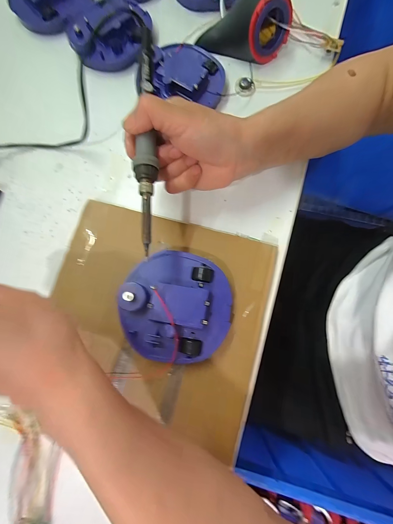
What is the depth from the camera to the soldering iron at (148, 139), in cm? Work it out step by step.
Edge pixels: (145, 27), (145, 256)
Physical size across the line of sight ~ 19.7 cm
Size in pixels = 256 - 27 = 229 px
Focal length ~ 230 px
Distance = focal length * physical size / size in pixels = 230 * 19.7 / 229 = 19.8 cm
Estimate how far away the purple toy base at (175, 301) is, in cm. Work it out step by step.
Edge pixels: (117, 307), (232, 307)
Physical size across the line of sight ~ 11.5 cm
Size in pixels = 232 - 117 = 115 px
Distance = focal length * physical size / size in pixels = 230 * 11.5 / 115 = 23.0 cm
